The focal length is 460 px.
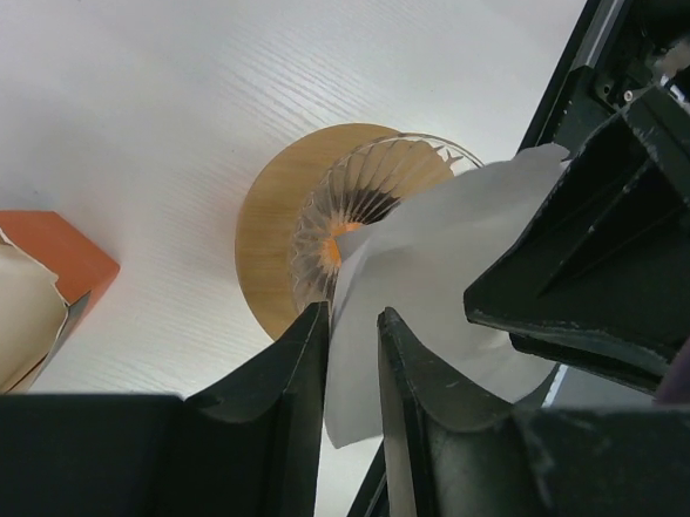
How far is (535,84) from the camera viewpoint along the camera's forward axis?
16.08 inches

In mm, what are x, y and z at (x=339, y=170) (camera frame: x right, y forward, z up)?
(-2, 202, 39)

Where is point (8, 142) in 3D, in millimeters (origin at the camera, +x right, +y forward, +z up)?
(-209, 283, 72)

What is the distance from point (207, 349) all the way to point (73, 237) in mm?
119

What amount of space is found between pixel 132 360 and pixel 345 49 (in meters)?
0.276

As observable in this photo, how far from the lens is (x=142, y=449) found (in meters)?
0.032

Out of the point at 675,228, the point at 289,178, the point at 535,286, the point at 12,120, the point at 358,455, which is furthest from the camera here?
the point at 358,455

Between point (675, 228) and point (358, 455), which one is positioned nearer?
point (675, 228)

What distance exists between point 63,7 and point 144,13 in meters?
0.047

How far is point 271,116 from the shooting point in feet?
1.097

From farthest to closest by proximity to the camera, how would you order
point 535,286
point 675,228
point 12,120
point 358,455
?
point 358,455 → point 12,120 → point 535,286 → point 675,228

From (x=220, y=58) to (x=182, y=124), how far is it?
5.4cm

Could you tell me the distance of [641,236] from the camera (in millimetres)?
112

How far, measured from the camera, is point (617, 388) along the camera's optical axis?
19.01 inches

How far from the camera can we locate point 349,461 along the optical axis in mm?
389

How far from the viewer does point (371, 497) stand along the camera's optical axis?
40.2cm

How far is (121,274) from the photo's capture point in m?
0.314

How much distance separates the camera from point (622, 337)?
98 millimetres

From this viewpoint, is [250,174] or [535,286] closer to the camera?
[535,286]

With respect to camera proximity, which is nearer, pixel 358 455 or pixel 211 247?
pixel 211 247

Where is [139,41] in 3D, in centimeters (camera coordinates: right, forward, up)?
(-13.6, 30.0, 14.3)

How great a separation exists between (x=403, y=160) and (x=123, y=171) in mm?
201

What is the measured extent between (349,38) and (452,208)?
0.236m
